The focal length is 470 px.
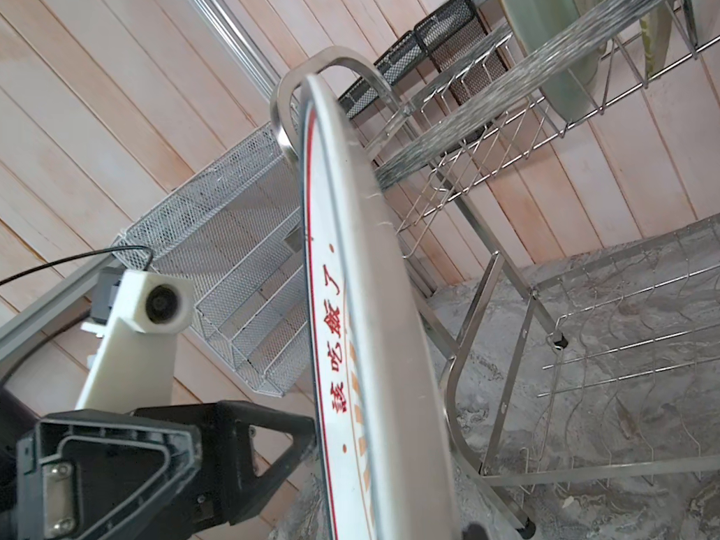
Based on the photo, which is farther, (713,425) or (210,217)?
(210,217)

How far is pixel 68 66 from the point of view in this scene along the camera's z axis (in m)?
0.80

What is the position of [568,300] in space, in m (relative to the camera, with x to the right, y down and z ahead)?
(0.295, 0.041, 0.620)

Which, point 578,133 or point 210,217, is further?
point 210,217

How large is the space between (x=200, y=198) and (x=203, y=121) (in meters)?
0.20

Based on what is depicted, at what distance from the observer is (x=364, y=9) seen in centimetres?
72.1

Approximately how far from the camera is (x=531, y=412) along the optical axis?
1.682 feet

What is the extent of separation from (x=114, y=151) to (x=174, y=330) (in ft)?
2.02

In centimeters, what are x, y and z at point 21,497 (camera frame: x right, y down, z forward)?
(-14.1, 9.2, 22.4)

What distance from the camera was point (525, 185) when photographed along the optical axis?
0.72m

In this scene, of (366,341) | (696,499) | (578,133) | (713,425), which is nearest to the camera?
(366,341)

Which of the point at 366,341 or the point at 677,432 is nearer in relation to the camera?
the point at 366,341

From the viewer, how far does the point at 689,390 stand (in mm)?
383

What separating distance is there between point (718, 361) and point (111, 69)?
0.92 m

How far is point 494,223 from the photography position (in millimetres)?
812

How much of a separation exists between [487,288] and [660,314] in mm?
201

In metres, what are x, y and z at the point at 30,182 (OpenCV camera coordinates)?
(-0.454, -0.114, 0.758)

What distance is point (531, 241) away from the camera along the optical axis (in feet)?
2.54

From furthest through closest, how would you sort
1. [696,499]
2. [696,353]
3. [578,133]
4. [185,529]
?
[578,133] → [696,353] → [696,499] → [185,529]

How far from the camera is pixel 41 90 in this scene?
0.78 m

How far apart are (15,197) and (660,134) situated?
87.1 centimetres

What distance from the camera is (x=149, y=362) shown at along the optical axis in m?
0.29

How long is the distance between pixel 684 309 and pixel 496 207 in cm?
37.7
